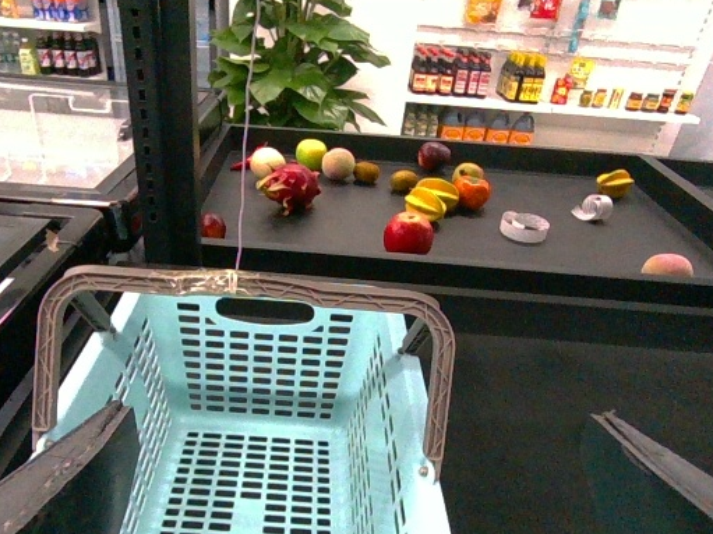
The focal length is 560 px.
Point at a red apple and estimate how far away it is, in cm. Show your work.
Position in the image: (409, 230)
Endpoints: (384, 232), (433, 232)
Size in the image = 433 - 384 = 49 px
Actual size: about 9.4 cm
Depth = focal length * actual size / size in the image = 560 * 9.4 / 49 = 107.4 cm
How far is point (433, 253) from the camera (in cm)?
113.5
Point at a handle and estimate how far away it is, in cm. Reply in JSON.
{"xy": [96, 278], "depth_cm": 37.8}
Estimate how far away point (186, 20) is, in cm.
71.0
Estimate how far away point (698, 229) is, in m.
1.292
